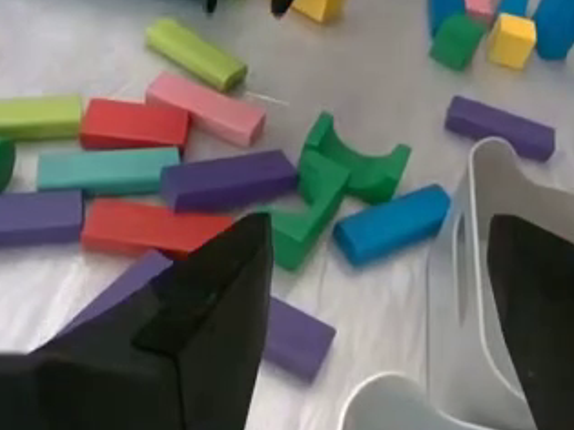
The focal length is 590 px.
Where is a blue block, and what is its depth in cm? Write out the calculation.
Location: (399, 221)
Endpoints: (384, 202), (404, 247)
Size in the image = √((404 - 384)² + (247 - 202)²) = 49 px
True size ≈ 2.8 cm
Depth = focal length × true size / size in the image = 590 × 2.8 / 49 = 33.7 cm
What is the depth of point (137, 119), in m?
0.354
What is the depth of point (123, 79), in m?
0.398
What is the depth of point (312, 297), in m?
0.313
